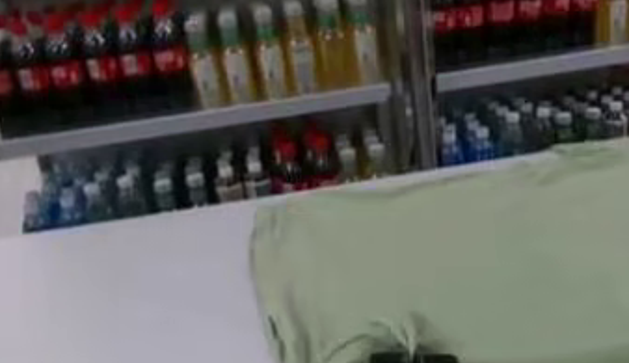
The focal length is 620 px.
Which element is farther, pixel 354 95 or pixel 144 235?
pixel 354 95

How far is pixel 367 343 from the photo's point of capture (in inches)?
14.14

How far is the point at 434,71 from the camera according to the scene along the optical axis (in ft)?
4.398

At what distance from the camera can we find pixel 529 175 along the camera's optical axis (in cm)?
58.7

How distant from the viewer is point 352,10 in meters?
1.387

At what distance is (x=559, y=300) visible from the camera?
1.233ft

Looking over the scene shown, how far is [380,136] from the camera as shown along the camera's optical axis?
1549 millimetres

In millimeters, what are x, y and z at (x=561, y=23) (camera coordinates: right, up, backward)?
(592, 379, -1436)

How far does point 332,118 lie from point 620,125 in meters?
0.733

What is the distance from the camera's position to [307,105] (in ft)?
4.598

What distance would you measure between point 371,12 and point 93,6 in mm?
624

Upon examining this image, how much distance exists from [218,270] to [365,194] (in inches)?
6.81

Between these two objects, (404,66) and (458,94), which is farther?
(458,94)

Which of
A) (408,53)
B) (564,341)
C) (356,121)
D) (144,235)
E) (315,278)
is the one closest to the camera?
(564,341)

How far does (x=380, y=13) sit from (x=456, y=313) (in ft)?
3.578

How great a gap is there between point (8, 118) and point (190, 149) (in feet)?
1.412

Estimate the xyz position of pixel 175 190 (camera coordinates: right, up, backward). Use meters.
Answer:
(-0.322, -0.024, -1.488)

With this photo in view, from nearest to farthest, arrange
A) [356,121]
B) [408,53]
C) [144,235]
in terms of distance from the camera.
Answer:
[144,235], [408,53], [356,121]

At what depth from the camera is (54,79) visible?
4.485 ft

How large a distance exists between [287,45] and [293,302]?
1.044m

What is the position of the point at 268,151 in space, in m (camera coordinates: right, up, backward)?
(-0.110, 0.073, -1.573)

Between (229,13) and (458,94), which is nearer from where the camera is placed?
(229,13)

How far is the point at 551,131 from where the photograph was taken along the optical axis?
1478mm
